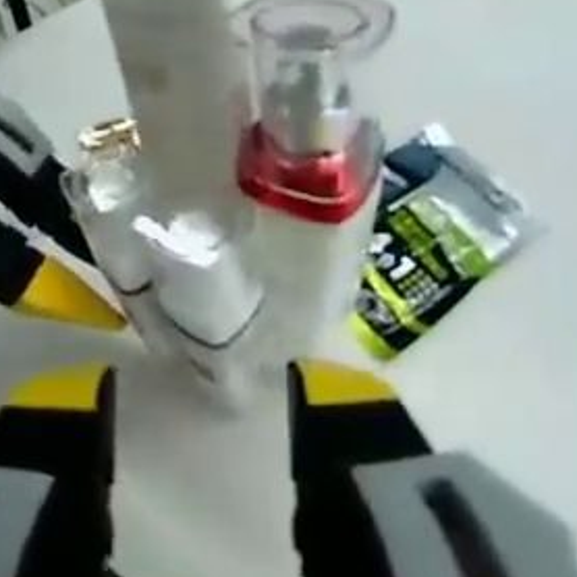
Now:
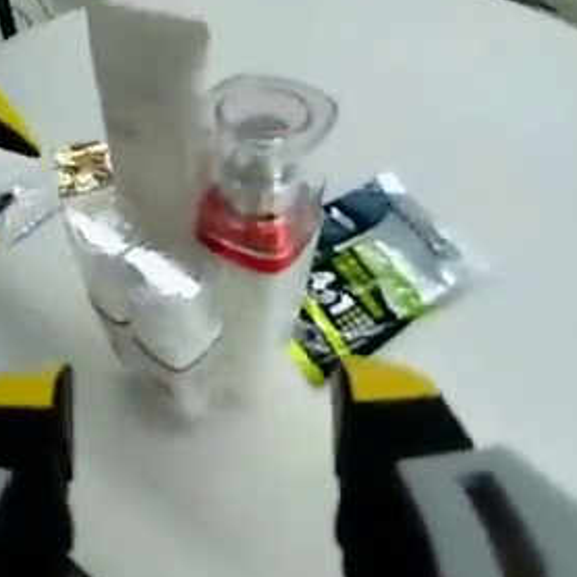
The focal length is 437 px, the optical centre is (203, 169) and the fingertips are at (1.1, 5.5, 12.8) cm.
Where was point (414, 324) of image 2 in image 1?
[479, 285]
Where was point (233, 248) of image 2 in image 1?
[284, 193]
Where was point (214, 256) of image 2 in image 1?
[256, 207]
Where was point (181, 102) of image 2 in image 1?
[207, 24]
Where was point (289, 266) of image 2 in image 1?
[354, 214]
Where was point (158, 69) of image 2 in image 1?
out of view
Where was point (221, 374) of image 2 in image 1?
[265, 348]
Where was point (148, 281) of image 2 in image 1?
[177, 245]
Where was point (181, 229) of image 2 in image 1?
[218, 179]
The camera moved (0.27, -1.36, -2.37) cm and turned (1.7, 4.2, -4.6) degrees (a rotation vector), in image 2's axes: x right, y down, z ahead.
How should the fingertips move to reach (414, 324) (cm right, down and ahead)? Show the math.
Same point in image 1: (479, 285)
Lens distortion: too large to triangulate
Depth ≈ 23.4 cm
Right of the camera ≈ 13.0 cm
Down from the camera ≈ 9.6 cm
Offset = (right, down, depth) − fingertips = (13.0, 9.6, 23.4) − (1.1, 5.5, 12.8) = (11.9, 4.1, 10.6) cm
Would the fingertips close on that exact spot? no
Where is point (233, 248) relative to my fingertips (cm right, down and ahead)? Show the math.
Same point in image 1: (284, 193)
Lens distortion: small
With the camera's turn undone = (284, 193) rotated by (-1.7, -4.2, 4.6) degrees = (249, 211)
Disparity in y = 211 − 248 = -37 px
Pixels from centre = 211 − 169 = 42 px
Depth = (focal length × move down − pixels from centre × move ahead) / disparity = (437 × (-1.36) − 42 × (-2.37)) / (-37) = (-594.32 − (-99.54)) / (-37) = -494.78 / (-37) = 13.4 cm
Right of the camera = (x − centre x) × depth / focal length = (233 − 203) × 13.4 / 437 = 0.9 cm
Down from the camera = (y − centre y) × depth / focal length = (248 − 169) × 13.4 / 437 = 2.4 cm
Offset = (right, down, depth) − fingertips = (0.9, 2.4, 13.4) − (1.1, 5.5, 12.8) = (-0.2, -3.1, 0.6) cm
Would the fingertips close on that exact spot? no
